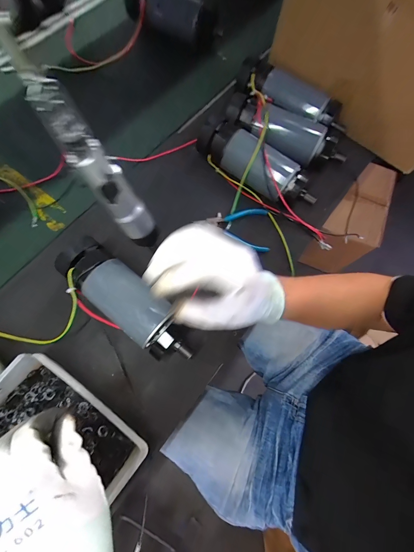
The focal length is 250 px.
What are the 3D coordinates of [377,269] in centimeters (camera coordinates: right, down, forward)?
(108.3, -4.1, 160.5)

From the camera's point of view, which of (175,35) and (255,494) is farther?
(175,35)

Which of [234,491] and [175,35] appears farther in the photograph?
[175,35]

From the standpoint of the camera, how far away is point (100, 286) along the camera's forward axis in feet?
1.15

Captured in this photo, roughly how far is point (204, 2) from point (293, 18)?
245mm

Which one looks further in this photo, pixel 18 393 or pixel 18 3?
pixel 18 3

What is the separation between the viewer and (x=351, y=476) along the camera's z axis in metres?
0.34

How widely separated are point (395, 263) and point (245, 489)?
64.45 inches

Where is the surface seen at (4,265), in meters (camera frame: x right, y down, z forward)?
(-0.344, -0.018, 0.430)

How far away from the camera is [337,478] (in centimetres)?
34.7

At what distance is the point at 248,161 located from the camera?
44.9 cm

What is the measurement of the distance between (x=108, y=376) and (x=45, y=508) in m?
0.20

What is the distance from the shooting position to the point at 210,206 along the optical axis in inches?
20.46

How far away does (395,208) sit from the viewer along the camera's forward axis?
1.39 metres

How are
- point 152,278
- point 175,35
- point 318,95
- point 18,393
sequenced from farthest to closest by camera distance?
point 175,35 > point 318,95 > point 18,393 > point 152,278

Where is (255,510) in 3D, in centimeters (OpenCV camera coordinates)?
(8.7, 41.9, 45.2)

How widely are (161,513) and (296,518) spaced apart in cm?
69.6

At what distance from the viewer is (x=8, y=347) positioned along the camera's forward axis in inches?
14.84

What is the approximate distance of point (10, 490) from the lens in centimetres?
18.6

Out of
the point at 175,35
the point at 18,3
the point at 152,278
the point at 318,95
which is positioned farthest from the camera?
the point at 175,35

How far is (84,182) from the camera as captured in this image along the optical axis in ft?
0.82

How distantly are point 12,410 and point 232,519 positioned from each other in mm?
443

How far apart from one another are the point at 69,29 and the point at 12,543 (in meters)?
0.91
